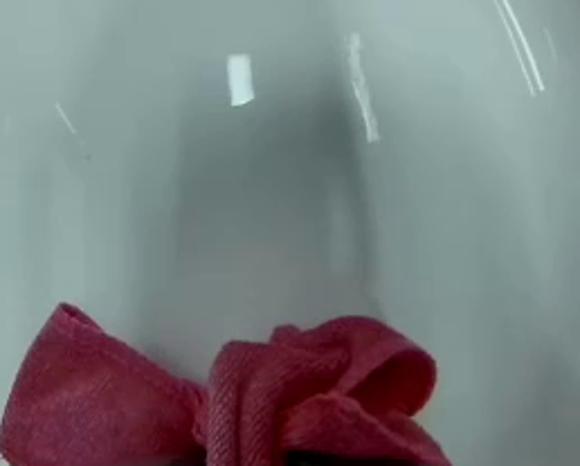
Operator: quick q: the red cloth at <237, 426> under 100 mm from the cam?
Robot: yes
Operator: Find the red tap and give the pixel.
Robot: not in view
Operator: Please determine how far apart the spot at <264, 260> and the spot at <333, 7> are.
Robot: 119 mm
